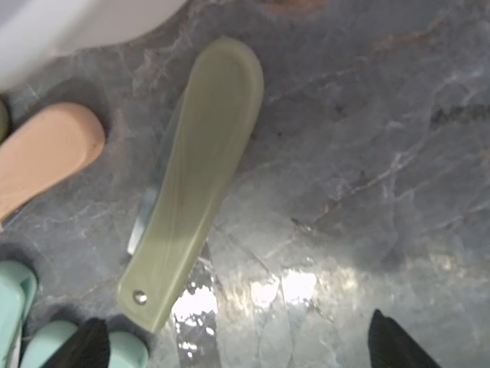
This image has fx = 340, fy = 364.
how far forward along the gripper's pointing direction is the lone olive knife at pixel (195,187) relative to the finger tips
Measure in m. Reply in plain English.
The approach-axis offset between the TCP and the lone olive knife at pixel (195,187) is 0.034 metres.

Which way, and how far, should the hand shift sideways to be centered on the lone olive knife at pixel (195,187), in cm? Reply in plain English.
In the left-right direction, the lone olive knife at pixel (195,187) is displaced from the claw by 1.4 centimetres to the left.

